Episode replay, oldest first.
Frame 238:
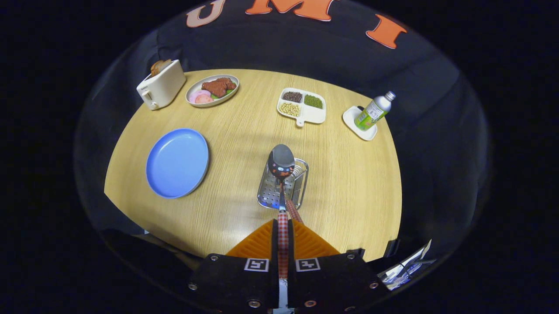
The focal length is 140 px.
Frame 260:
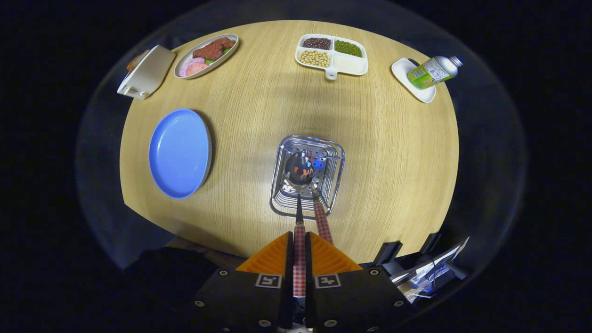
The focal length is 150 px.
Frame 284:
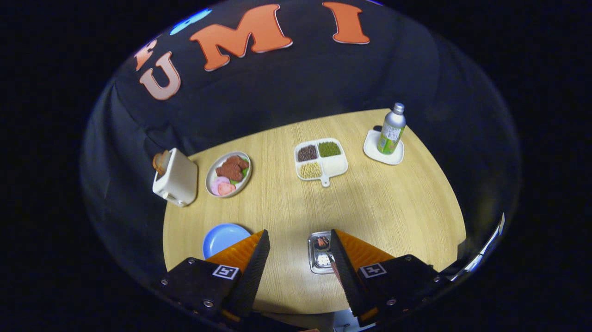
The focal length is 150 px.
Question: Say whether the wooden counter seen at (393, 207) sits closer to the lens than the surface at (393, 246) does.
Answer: No.

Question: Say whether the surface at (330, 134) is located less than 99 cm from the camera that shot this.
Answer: Yes.

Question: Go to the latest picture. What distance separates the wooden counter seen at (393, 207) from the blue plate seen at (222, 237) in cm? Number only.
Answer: 48.5

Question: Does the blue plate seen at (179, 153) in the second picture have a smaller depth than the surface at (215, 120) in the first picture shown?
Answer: Yes.

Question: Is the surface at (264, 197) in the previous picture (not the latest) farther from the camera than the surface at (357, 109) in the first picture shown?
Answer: No.

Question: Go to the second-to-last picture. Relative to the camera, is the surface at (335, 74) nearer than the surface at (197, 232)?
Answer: Yes.

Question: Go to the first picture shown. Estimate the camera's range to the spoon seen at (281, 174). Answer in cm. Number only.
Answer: 19.3

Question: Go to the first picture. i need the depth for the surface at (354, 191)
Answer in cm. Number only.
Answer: 33.2

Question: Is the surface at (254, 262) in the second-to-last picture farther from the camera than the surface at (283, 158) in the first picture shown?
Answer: No.

